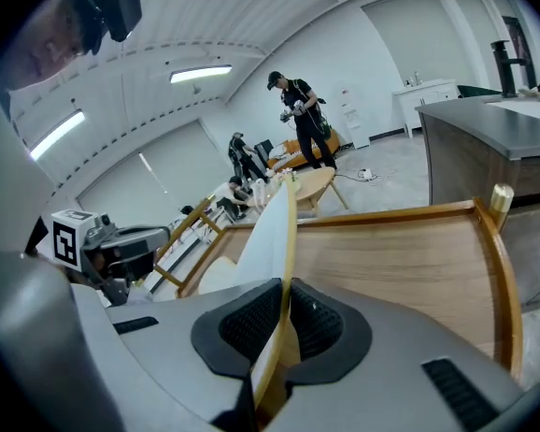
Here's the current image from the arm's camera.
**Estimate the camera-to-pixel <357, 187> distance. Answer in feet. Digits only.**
4.6

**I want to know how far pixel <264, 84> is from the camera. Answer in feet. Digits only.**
8.4

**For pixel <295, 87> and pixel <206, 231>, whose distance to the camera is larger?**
pixel <206, 231>

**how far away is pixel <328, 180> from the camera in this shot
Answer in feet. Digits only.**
2.9

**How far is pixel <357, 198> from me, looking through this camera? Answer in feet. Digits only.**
4.1

